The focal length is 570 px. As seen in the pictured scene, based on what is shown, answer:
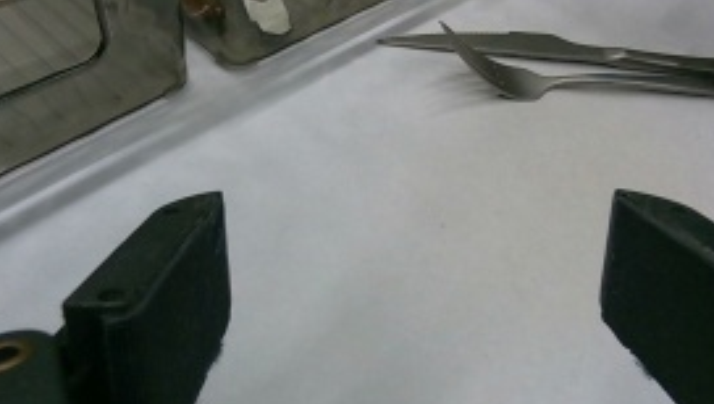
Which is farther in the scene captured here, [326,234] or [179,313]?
[326,234]

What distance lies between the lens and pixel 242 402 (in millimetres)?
160

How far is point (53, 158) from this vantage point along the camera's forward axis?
20.0 centimetres

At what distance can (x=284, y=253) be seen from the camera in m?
0.19

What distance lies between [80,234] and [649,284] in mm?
165

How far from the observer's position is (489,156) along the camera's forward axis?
0.23 metres

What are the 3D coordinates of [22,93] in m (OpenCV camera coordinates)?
(-0.103, -0.034, 0.176)

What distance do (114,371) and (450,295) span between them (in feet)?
0.45

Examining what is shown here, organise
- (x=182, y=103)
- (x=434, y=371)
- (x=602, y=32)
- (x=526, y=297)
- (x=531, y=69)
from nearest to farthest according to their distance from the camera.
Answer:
(x=434, y=371), (x=526, y=297), (x=182, y=103), (x=531, y=69), (x=602, y=32)

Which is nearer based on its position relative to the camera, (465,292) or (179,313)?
(179,313)

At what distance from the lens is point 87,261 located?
0.18 metres

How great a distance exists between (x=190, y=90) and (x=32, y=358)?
7.14 inches

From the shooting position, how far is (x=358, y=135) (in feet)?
0.76

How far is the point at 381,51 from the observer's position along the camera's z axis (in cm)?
26.8

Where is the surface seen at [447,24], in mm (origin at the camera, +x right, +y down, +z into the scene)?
(47, -91, 289)

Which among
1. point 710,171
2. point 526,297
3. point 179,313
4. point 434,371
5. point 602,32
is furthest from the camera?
point 602,32

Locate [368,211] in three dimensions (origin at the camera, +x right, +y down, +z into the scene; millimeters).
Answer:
(4, 3, 208)

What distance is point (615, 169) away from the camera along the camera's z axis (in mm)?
242

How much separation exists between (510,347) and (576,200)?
0.08 metres

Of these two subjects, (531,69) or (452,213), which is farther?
(531,69)

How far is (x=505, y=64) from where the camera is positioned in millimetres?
268

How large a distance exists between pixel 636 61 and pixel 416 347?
0.689 feet
